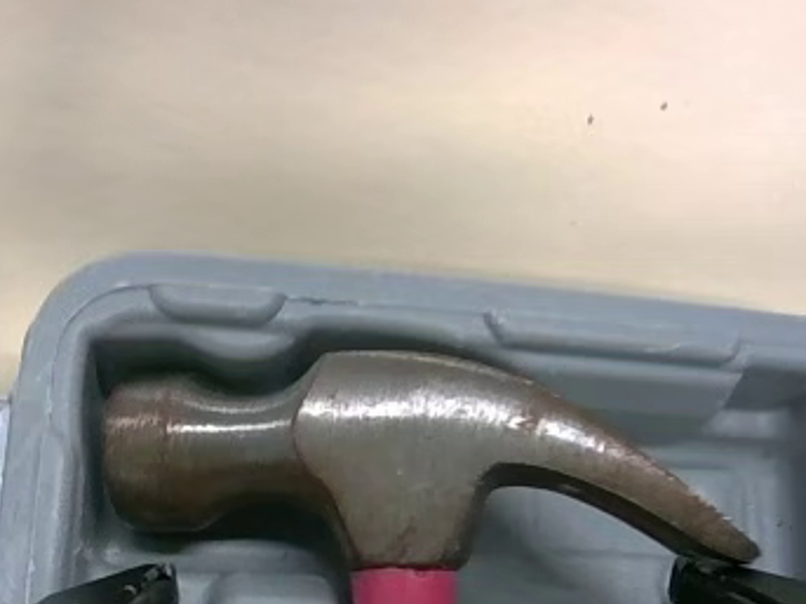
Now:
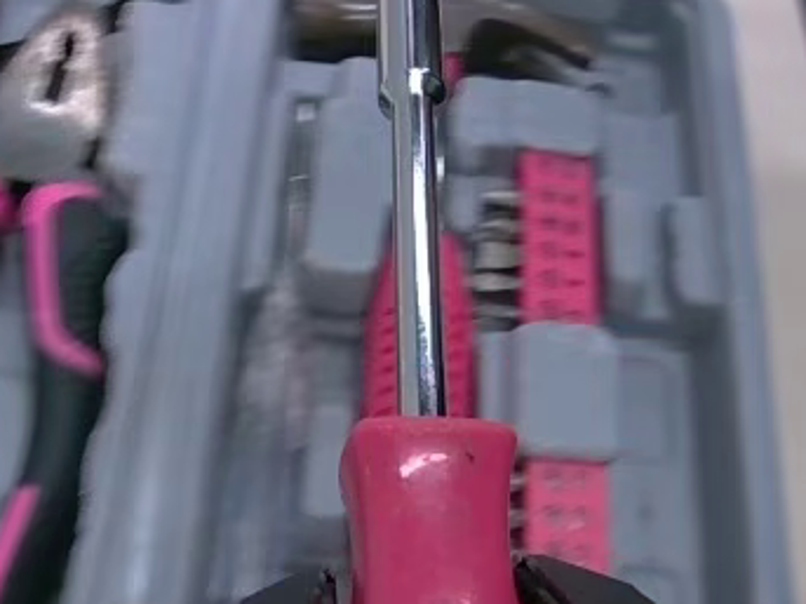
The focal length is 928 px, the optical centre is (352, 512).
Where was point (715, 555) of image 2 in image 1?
out of view
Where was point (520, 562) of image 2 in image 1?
on the gripper
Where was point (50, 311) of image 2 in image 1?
out of view
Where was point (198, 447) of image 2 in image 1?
out of view
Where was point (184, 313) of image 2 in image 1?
out of view
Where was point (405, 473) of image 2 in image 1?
out of view
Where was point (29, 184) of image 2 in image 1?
out of view
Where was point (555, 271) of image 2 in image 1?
out of view
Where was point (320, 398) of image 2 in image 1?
out of view
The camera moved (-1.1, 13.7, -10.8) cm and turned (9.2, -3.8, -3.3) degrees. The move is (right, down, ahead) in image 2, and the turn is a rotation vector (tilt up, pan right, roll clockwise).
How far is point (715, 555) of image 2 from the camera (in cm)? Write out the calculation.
Match in image 1: out of view, so can't triangulate
Depth by eye: about 17.6 cm
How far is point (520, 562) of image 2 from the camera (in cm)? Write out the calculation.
Match in image 1: it moves with the camera, so can't triangulate
Depth by eye: about 9.7 cm
